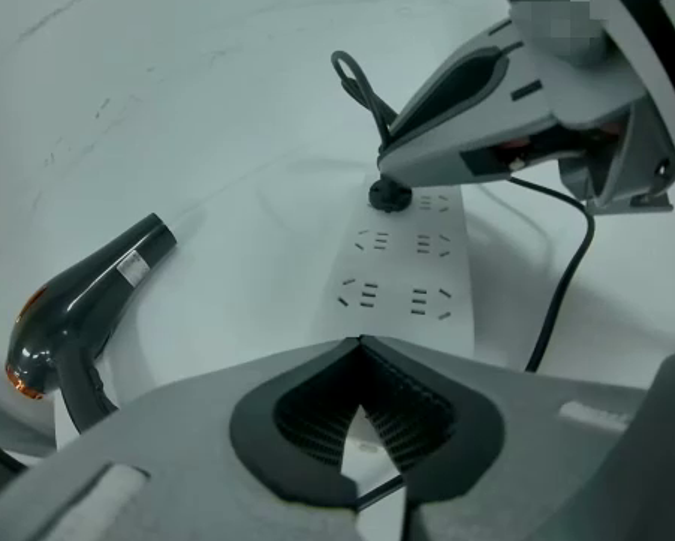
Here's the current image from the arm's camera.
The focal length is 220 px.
distance camera the spot at (274, 372)
Give it in centimetres.
8.4 cm

From the camera, how far is the black plug @ (389, 195)? Give it in centimetres.
16.0 cm

Depth reading at the spot at (502, 360)? Give it in centimetres.
11.2 cm

